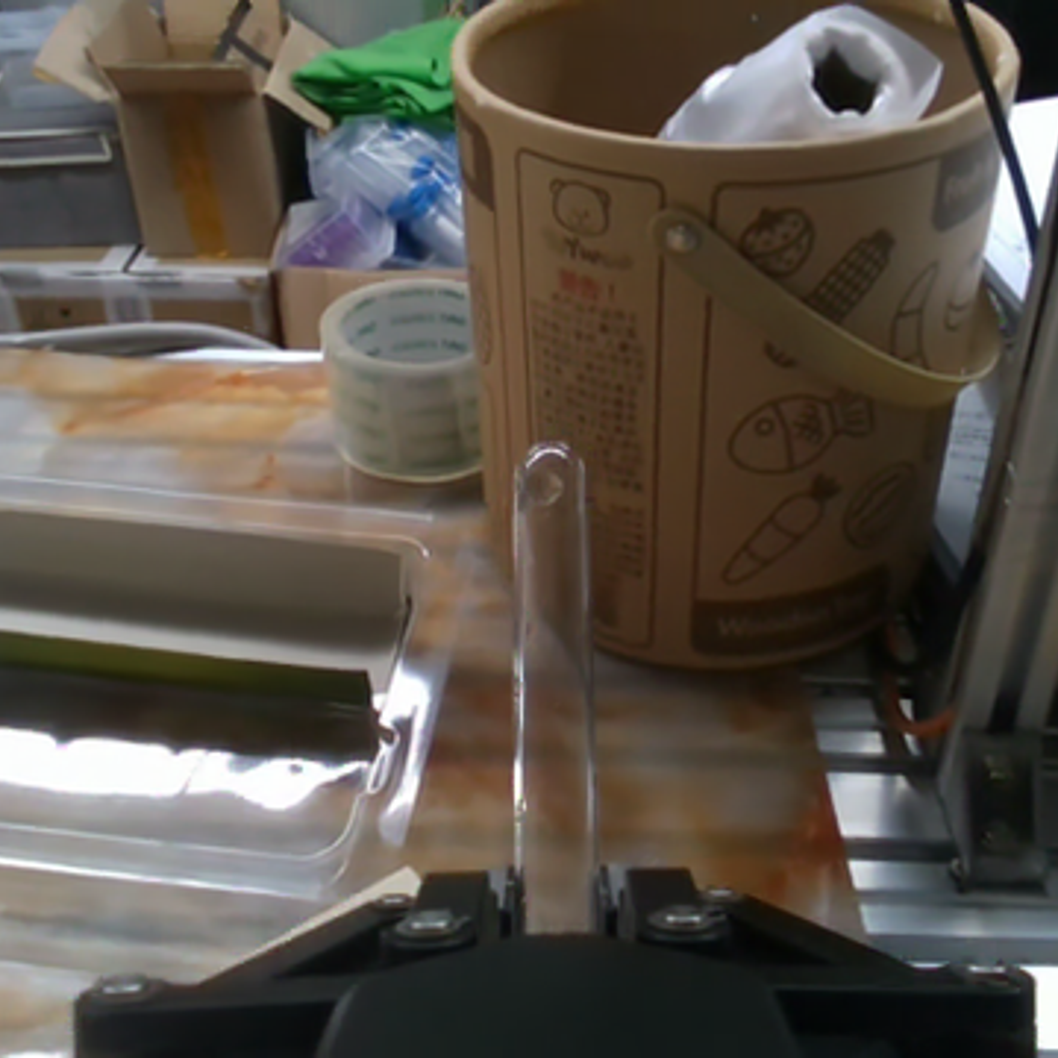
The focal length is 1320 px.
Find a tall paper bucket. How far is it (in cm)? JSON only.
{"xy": [739, 327], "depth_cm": 43.2}
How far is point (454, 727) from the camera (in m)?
0.503
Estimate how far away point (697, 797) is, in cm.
47.9
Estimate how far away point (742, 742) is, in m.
0.502
